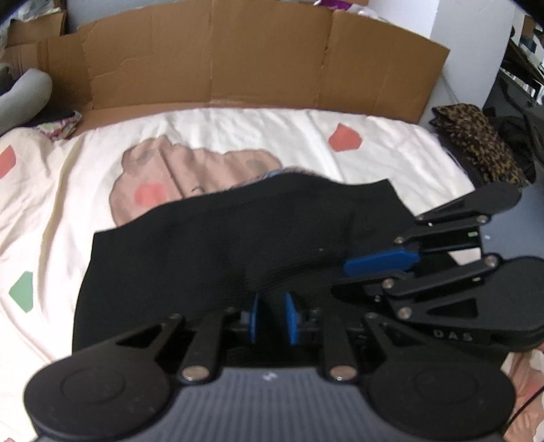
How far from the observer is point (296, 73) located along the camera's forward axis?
1.270ft

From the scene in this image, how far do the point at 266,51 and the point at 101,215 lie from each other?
38.0cm

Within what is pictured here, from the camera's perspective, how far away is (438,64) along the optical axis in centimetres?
30.2

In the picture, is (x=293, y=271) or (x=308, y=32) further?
(x=308, y=32)

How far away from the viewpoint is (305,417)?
4.4cm

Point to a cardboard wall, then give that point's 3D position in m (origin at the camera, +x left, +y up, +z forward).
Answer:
(237, 61), at (0.058, 0.326, 0.375)

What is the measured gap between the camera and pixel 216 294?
152 millimetres

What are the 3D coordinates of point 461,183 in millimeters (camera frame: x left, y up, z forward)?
(-313, 90, 315)

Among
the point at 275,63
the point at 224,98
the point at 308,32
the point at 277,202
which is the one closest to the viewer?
the point at 277,202

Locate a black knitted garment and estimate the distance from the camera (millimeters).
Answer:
(221, 245), 172 millimeters

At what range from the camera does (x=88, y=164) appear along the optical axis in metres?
0.261

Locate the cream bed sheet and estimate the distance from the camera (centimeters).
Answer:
(237, 135), 32.4 centimeters

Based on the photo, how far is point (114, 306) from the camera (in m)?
0.147

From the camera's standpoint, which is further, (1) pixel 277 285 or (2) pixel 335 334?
(1) pixel 277 285

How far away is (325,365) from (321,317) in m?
0.044

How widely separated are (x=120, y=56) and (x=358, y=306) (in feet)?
1.909

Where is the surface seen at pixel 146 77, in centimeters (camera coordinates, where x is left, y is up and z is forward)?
(25.1, 32.8, 38.9)

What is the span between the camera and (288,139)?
1.081 feet

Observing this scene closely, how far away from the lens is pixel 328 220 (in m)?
0.191

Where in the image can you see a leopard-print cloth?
(476,143)

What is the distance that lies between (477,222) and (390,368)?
0.119 m
